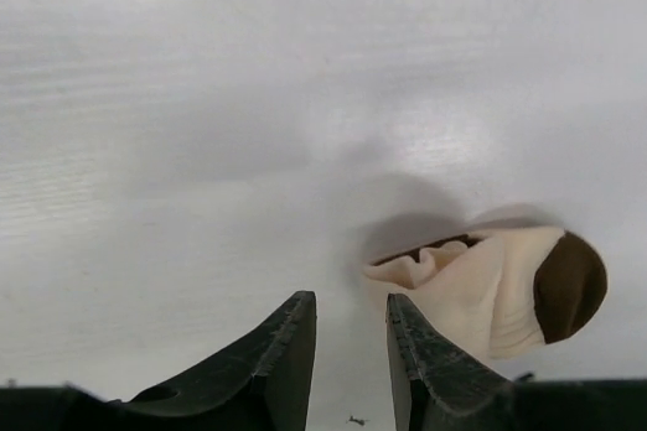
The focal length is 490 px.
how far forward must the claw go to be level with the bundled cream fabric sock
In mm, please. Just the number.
49
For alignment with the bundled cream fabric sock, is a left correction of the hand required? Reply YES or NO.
NO
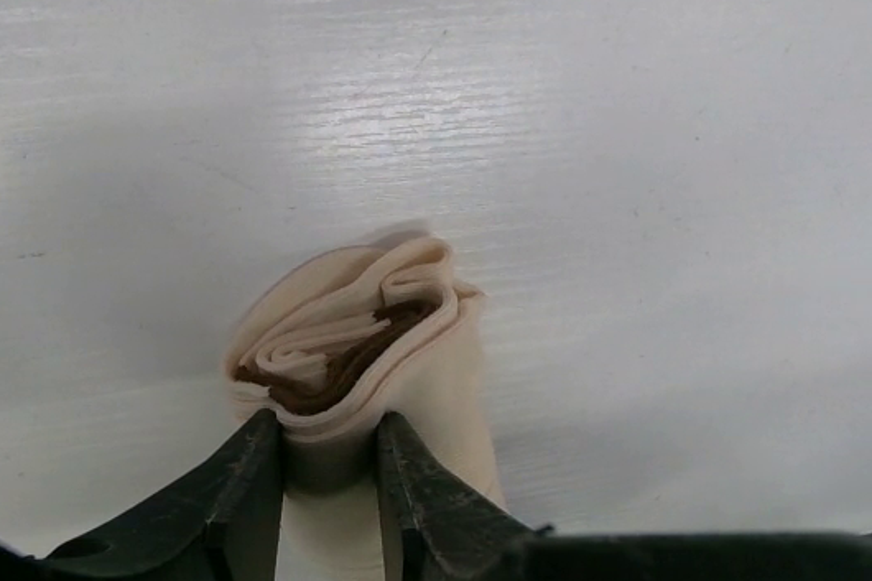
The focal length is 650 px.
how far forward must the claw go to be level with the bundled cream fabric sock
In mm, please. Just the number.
18
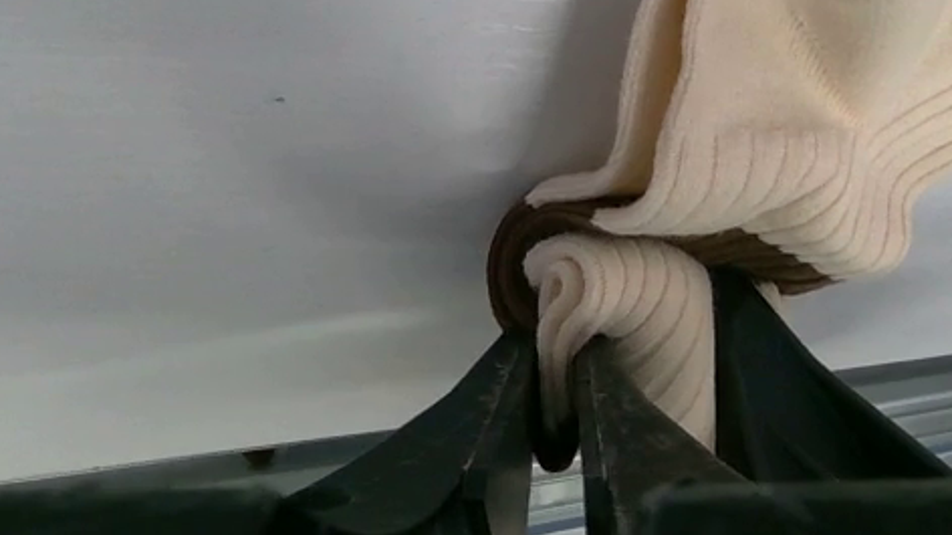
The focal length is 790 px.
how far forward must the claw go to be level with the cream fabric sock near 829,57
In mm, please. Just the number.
18
